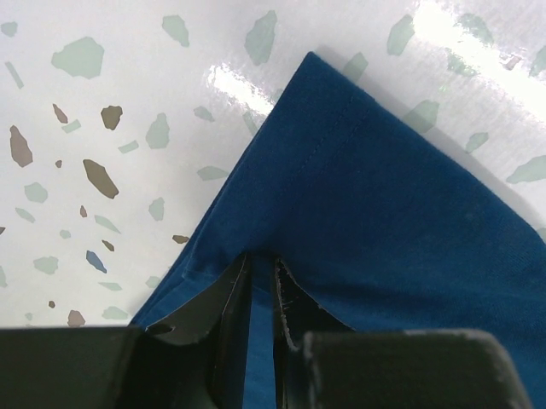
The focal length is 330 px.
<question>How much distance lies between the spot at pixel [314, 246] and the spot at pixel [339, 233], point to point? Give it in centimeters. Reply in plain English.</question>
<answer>I'd say 1.2 centimeters.</answer>
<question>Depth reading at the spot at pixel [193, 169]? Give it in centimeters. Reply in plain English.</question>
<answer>The camera is 14.2 centimeters from the spot at pixel [193, 169].</answer>
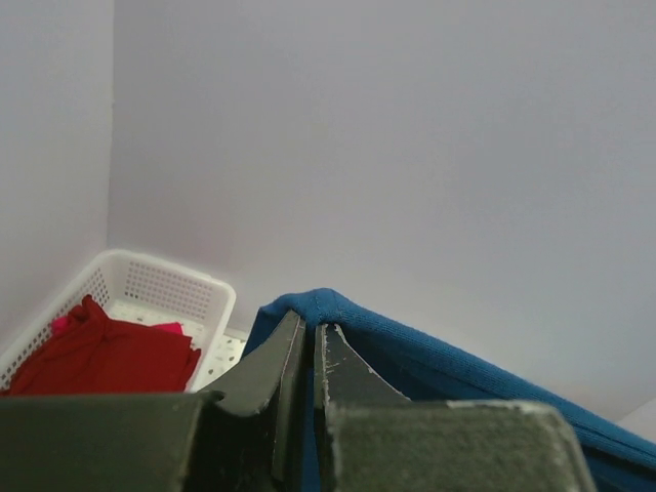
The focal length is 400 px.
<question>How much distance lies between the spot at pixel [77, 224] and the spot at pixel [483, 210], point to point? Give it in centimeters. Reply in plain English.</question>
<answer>I'd say 65.1 centimeters.</answer>
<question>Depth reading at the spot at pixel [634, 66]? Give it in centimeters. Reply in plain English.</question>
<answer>The camera is 50.9 centimeters from the spot at pixel [634, 66].</answer>
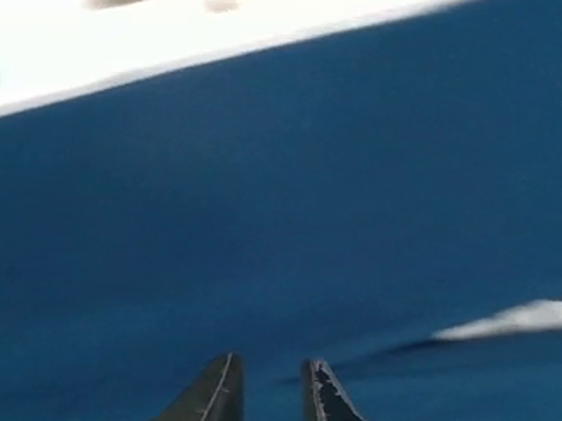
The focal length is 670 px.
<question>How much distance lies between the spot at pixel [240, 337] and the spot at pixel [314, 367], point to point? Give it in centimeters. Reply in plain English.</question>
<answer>I'd say 7.6 centimeters.</answer>
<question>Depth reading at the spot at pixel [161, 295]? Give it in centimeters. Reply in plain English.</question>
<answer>The camera is 19.7 centimeters from the spot at pixel [161, 295].</answer>
